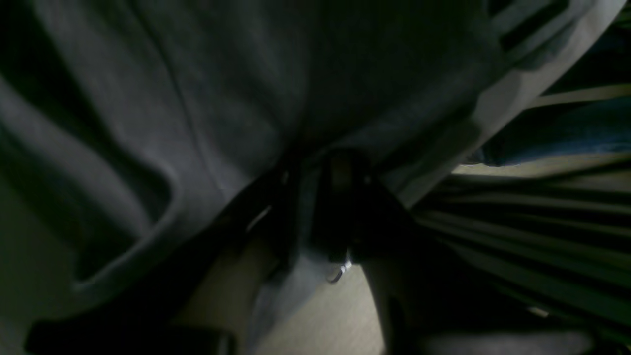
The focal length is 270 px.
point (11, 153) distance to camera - 3 inches.
